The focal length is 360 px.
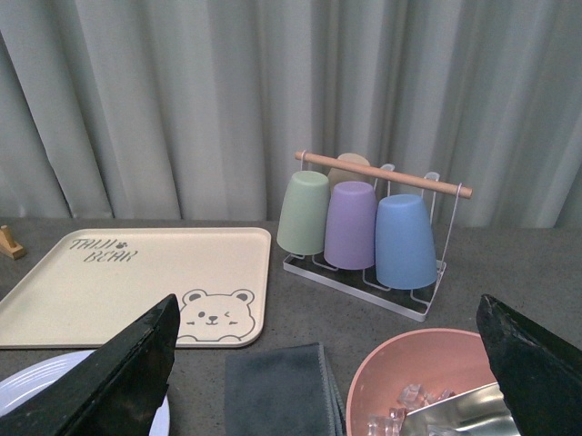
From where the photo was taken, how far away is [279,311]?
20.02 inches

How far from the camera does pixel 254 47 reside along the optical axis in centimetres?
58.1

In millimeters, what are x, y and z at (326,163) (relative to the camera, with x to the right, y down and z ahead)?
(52, -89, 538)

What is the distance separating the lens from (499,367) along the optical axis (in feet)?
0.30

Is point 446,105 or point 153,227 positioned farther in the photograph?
point 153,227

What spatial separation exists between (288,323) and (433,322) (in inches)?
7.69

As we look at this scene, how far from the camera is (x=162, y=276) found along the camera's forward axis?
577 mm

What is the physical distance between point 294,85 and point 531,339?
58.6 cm

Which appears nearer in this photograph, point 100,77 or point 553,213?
point 100,77

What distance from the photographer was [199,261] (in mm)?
611

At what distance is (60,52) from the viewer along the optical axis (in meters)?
0.58

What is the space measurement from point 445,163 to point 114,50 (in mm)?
603

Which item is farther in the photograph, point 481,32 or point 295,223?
point 481,32

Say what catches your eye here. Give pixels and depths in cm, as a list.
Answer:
- cup rack (380, 173): 49.5 cm
- pink bowl (418, 386): 35.4 cm

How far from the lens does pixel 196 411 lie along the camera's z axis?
0.38 metres

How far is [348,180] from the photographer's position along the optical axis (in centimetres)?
53.1

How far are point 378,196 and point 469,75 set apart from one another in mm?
298

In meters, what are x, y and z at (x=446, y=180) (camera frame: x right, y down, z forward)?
(0.302, -0.084, 0.706)
